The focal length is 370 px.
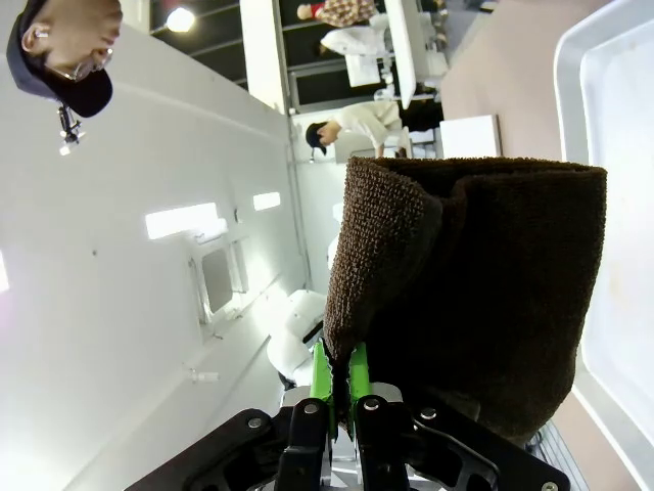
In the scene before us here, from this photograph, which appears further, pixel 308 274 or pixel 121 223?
pixel 308 274

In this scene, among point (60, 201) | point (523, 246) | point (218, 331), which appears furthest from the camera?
point (218, 331)

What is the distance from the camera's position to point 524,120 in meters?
0.458

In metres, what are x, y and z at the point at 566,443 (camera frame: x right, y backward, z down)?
(0.310, -0.365, 0.244)

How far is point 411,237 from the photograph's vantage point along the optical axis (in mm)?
106

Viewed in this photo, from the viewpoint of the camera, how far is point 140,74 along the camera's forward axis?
7.697 ft

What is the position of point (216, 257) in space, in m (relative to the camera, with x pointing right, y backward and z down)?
(-0.988, -3.255, 0.030)

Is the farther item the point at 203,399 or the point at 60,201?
the point at 203,399

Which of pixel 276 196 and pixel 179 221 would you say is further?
pixel 276 196

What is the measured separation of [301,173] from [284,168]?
0.267 m

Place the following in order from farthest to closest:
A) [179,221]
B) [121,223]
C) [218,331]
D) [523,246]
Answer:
[218,331] → [179,221] → [121,223] → [523,246]

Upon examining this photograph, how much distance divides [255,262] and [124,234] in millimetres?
2007

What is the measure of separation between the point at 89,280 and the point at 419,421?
2.198 meters

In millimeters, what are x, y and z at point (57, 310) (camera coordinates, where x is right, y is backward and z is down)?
(-1385, -1559, 291)

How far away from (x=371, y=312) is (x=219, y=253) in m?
3.347

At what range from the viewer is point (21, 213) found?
1391mm

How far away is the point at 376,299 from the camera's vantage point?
0.117m

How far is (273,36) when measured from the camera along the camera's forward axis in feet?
16.009

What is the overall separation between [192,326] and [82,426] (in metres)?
1.296

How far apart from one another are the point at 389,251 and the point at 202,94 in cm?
373.0

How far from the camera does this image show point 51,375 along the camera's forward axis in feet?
4.711

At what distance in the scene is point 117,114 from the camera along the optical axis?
83.24 inches

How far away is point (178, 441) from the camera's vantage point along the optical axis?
7.491 feet
